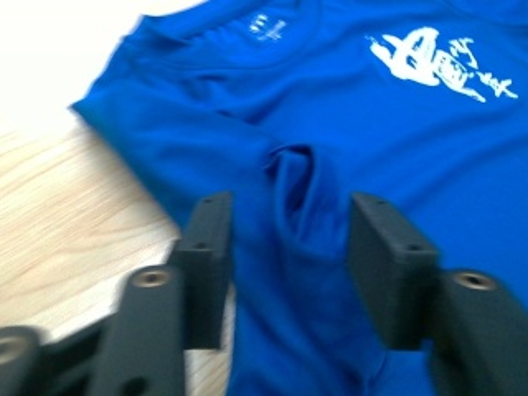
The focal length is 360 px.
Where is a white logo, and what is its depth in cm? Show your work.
Location: (419, 63)
Endpoints: (366, 38), (512, 80)
Span in pixels = sqrt((512 - 366)**2 + (80 - 38)**2) = 152 px
Real span ~ 9.7 cm
Distance from the camera = focal length * real span / span in pixels = 360 * 9.7 / 152 = 23.0 cm
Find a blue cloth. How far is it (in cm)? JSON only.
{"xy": [426, 103], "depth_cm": 20.7}
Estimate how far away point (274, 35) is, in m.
0.222
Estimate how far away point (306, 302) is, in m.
0.122
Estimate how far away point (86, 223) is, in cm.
14.7
